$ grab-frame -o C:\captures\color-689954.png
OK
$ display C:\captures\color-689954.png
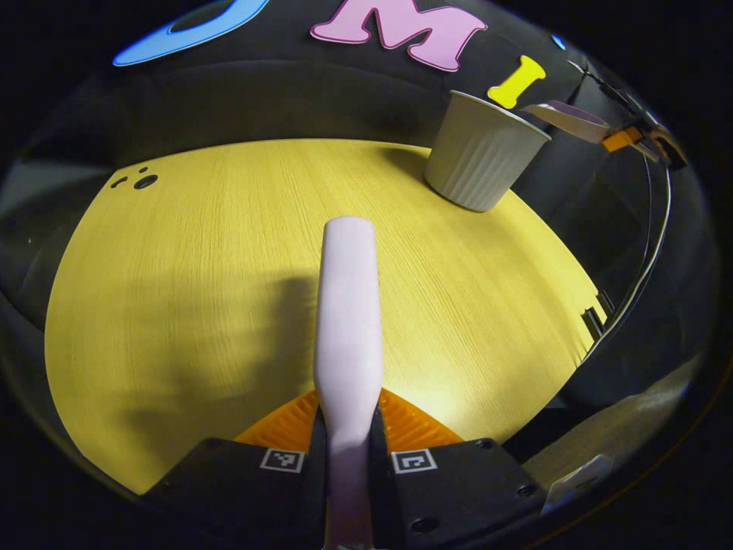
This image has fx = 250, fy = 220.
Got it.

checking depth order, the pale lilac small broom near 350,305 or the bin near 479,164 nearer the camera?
The pale lilac small broom.
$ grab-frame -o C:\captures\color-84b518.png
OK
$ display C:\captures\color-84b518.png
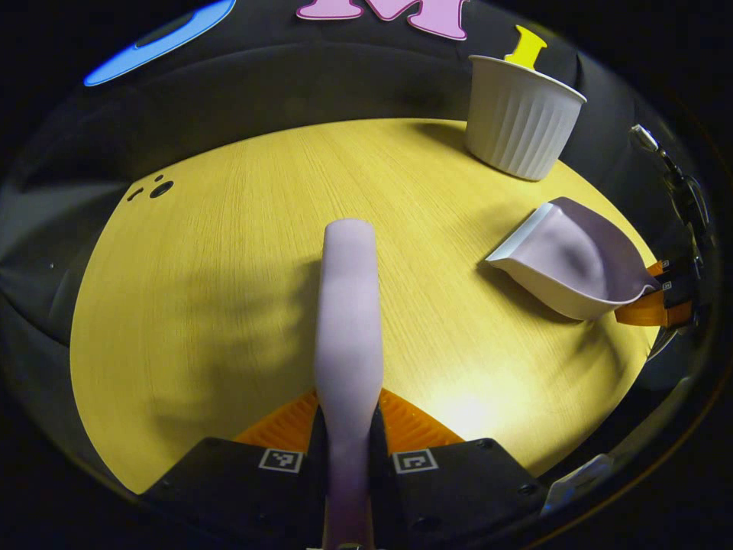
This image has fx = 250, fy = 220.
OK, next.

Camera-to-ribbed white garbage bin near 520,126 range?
245 mm.
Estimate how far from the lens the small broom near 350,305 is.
118 mm.
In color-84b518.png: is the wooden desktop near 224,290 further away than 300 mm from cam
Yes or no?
No.
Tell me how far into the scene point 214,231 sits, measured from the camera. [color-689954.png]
271 mm.
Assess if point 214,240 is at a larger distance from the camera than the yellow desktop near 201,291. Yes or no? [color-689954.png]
Yes.
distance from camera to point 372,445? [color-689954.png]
80 mm.
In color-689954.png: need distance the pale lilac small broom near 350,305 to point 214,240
244 mm.
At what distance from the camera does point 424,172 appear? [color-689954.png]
482 mm.
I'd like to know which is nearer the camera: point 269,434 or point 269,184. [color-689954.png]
Point 269,434.
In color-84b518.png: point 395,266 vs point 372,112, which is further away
Point 372,112.
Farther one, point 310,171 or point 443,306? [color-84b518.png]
Point 310,171.
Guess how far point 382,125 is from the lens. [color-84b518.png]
412 mm.
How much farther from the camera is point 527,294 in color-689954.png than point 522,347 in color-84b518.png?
176 mm.
